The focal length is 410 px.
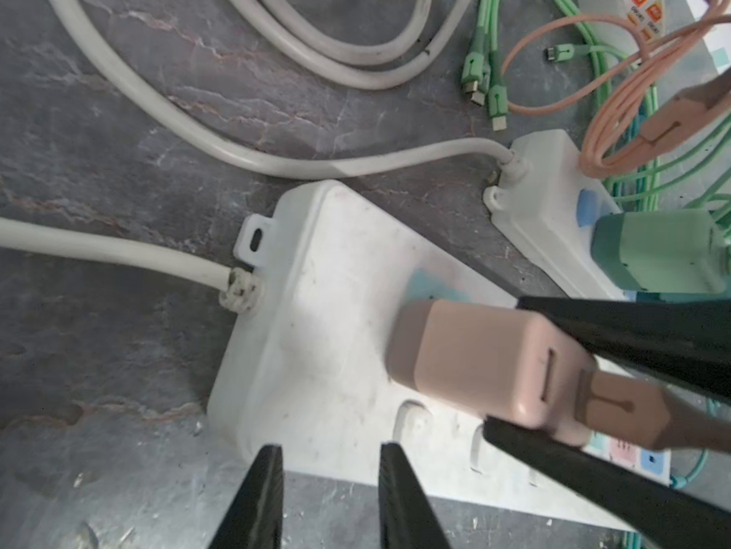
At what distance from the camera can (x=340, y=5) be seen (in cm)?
15.8

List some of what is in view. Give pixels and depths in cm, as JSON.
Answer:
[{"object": "salmon pink plug", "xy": [478, 364], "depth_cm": 11.1}]

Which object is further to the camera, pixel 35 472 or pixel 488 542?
pixel 488 542

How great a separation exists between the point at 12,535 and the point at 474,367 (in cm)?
12.0

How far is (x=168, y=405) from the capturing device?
120 millimetres

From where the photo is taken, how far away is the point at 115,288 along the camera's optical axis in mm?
110

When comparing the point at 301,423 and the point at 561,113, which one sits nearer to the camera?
the point at 301,423

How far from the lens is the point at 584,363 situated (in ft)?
0.392

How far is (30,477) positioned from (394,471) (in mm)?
90

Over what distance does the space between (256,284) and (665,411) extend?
107 mm

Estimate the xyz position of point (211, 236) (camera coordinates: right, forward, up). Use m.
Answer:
(-0.050, 0.127, 0.012)

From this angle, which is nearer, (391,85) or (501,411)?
(501,411)

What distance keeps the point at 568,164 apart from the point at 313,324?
16.6 cm

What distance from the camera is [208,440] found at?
0.129 meters

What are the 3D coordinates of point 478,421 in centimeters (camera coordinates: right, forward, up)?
(4.2, 16.7, -5.1)

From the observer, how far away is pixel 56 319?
10.1 cm

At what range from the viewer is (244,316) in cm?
12.8

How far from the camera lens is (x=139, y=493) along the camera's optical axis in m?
0.116
